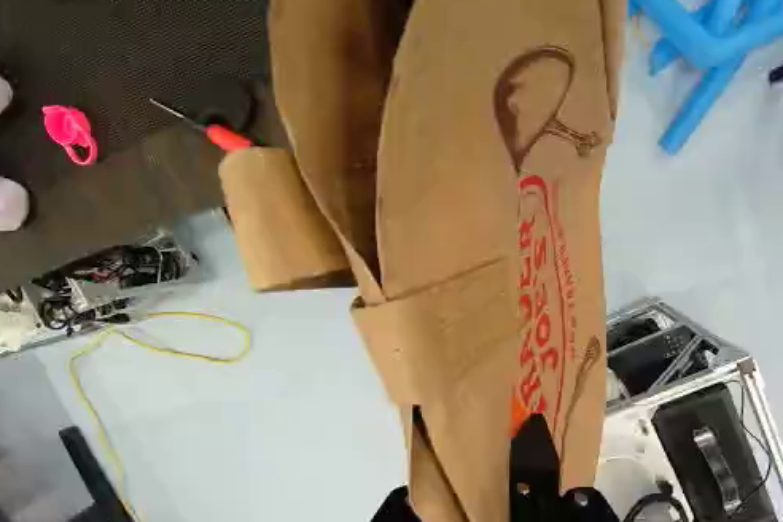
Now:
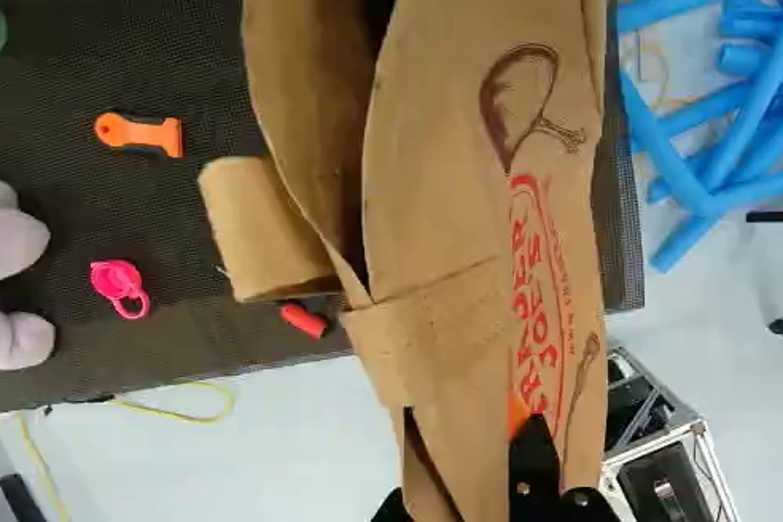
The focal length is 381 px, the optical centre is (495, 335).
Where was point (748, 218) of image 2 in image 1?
[771, 77]
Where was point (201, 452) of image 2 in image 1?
[227, 393]
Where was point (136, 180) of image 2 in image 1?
[77, 23]
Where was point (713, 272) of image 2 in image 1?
[736, 148]
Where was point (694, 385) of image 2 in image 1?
[724, 287]
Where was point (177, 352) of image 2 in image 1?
[129, 203]
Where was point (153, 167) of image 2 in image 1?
[90, 7]
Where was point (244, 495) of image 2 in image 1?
[270, 435]
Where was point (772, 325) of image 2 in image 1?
out of view
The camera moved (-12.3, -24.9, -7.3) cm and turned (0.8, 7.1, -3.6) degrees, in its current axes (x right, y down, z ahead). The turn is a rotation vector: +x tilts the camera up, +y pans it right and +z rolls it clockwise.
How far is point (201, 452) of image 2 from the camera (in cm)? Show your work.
In image 1: (227, 393)
Lens distortion: small
With the camera's turn undone = (227, 393) rotated by (-0.8, -7.1, 3.6) degrees = (145, 384)
Shift in y = 384 − 452 = -68 px
Pixels from centre = 384 − 335 = 49 px
Depth = (focal length × move down − pixels from centre × move ahead) / shift = (381 × (-24.9) − 49 × (-7.3)) / (-68) = (-9486.9 − (-357.7)) / (-68) = -9129.2 / (-68) = 134.3 cm
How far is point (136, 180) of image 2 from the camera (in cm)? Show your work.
In image 1: (77, 23)
Lens distortion: too large to triangulate
Depth ≈ 48.5 cm
